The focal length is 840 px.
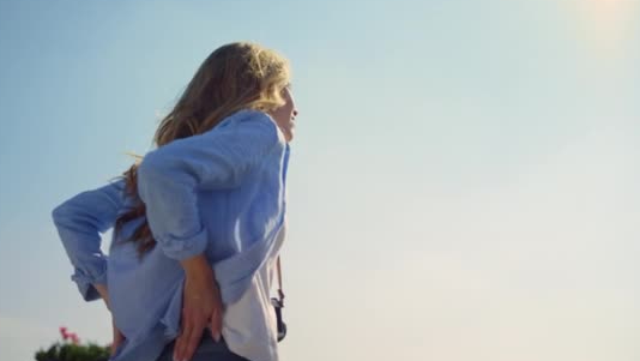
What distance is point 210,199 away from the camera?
87.8 inches

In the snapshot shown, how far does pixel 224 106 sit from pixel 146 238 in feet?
1.42

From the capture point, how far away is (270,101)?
2400 mm

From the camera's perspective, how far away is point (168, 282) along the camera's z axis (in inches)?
90.1

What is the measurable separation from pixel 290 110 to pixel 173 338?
2.46 feet

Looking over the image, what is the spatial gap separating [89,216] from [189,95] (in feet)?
1.82

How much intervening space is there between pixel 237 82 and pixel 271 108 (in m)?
0.12

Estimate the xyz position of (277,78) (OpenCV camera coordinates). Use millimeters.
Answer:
(-125, -298, 2460)

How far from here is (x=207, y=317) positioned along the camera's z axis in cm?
216

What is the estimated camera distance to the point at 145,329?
7.43 feet

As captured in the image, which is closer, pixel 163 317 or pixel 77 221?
pixel 163 317

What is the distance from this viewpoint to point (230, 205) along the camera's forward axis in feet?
7.27

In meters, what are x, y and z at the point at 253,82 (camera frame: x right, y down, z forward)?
(-0.19, -0.28, 2.43)

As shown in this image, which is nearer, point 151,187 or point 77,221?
point 151,187

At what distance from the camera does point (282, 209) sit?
7.54ft

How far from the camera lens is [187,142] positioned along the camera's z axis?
6.91 ft

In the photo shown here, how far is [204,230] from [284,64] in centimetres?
65

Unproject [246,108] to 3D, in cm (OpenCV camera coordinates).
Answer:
(-20, -20, 232)

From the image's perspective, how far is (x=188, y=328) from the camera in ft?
7.09

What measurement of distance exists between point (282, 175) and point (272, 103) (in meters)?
0.22
